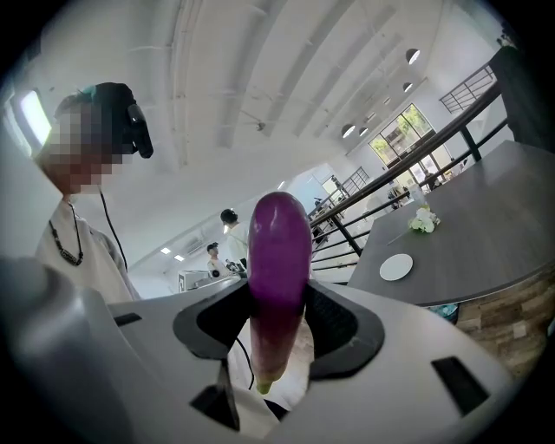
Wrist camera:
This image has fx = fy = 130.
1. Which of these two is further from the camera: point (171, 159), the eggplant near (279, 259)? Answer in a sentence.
I think point (171, 159).
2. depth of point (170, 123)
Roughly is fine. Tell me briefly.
Somewhere near 133 centimetres.
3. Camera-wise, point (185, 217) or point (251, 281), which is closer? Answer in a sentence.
Point (251, 281) is the nearer one.
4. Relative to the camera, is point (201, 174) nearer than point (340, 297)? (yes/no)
No
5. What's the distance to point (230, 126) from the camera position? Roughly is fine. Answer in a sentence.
Point (230, 126) sits about 225 centimetres away.
